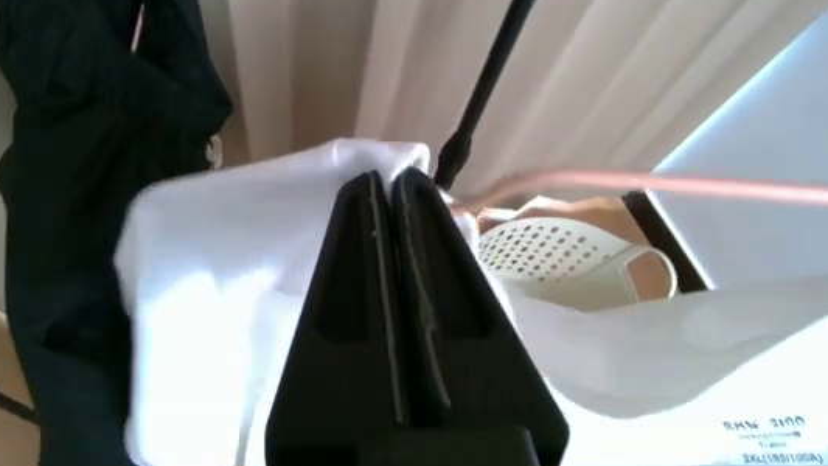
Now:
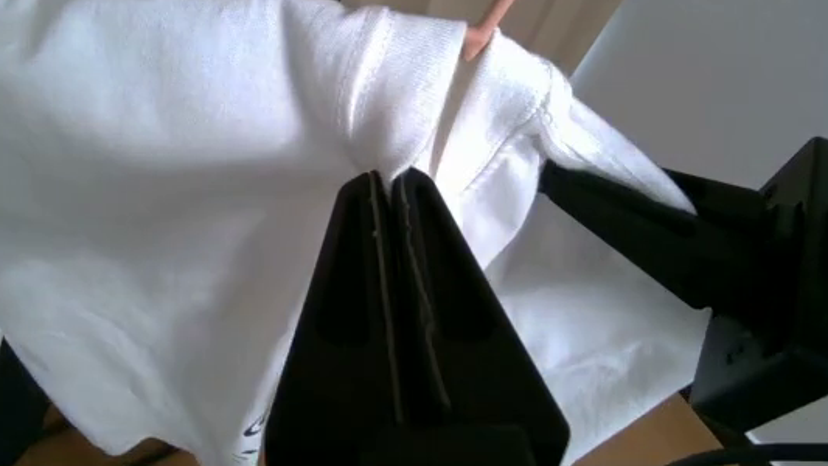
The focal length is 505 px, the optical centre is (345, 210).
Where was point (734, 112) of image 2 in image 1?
out of view
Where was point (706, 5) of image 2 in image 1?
out of view
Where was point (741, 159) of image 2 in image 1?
out of view
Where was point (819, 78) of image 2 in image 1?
out of view
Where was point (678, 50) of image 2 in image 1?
out of view
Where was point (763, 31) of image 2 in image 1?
out of view
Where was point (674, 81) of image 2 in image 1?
out of view
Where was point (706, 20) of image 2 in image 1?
out of view
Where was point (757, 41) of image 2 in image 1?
out of view
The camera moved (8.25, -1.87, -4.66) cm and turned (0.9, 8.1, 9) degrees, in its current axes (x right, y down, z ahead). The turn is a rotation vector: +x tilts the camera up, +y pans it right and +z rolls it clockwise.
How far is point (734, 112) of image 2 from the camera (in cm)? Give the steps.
Same point in image 1: out of view, so can't triangulate
Depth by eye ≈ 105.1 cm
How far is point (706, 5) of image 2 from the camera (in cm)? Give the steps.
Same point in image 1: out of view, so can't triangulate
Depth by eye ≈ 103.8 cm
